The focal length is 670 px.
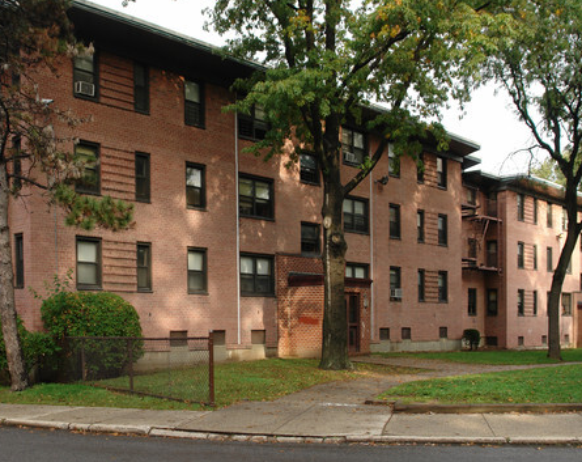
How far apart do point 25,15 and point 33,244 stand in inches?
257

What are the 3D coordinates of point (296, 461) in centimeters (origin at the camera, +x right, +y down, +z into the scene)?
(6, 300, 893)

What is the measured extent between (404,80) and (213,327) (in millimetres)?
10631

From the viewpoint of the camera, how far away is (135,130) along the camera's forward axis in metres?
21.4

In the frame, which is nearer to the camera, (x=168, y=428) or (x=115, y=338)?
(x=168, y=428)

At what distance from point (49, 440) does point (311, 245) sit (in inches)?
748

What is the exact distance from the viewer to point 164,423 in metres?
11.7

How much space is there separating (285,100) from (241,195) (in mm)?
7604

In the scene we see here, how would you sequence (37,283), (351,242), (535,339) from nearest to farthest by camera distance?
(37,283) → (351,242) → (535,339)

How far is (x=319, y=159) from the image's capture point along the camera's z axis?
2144 cm

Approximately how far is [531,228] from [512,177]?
4.67 meters

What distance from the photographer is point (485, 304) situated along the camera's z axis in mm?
43717

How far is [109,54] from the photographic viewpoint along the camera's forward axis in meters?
20.8

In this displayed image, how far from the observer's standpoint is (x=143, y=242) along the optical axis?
21.6 metres

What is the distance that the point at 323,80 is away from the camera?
18063 millimetres

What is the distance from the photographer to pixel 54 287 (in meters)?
18.9

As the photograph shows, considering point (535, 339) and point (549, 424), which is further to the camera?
point (535, 339)

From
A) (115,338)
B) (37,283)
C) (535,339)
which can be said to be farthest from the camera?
(535,339)

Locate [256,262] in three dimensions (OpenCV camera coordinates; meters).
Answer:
(-1.32, 1.20, 25.88)

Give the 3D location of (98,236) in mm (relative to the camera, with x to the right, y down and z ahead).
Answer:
(-5927, 166, 20350)

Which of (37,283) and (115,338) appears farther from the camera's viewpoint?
(37,283)

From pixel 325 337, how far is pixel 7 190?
10566mm

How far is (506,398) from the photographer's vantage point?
42.7ft
